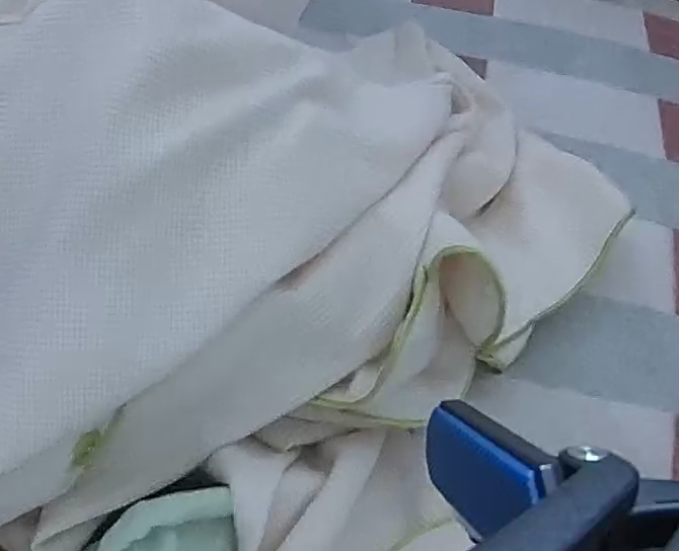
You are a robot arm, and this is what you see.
Q: How far off is the surface at (382, 476) from whoever took this picture?
A: approx. 323 mm
Q: Does the surface at (209, 391) sit beyond the 600 mm mark from the camera?
A: no
Q: Range to the surface at (348, 259)?
A: approx. 299 mm
Q: Estimate the distance that separates the surface at (348, 259) and the surface at (311, 499).
A: approx. 96 mm
